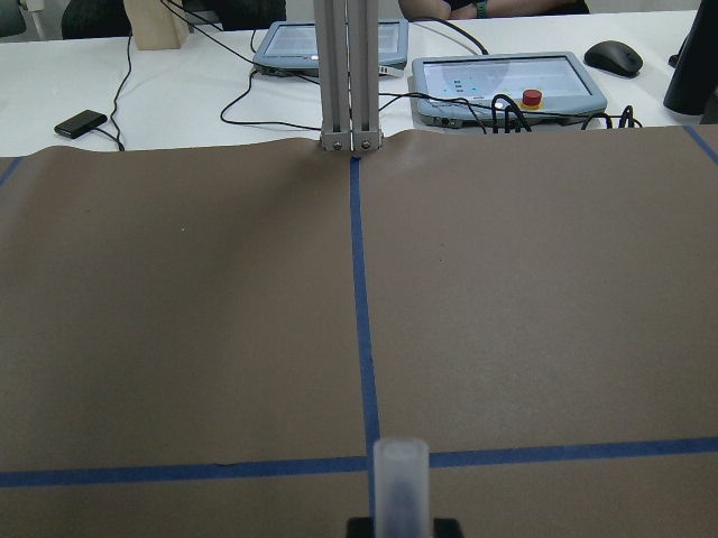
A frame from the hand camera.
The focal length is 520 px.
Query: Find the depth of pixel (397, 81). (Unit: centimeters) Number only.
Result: 96.6
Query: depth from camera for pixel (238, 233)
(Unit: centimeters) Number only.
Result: 50.2
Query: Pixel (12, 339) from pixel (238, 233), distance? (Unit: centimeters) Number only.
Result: 20.5
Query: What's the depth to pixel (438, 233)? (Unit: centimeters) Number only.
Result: 49.3
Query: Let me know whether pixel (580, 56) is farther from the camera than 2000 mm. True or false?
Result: false
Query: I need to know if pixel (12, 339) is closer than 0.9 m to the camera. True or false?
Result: true
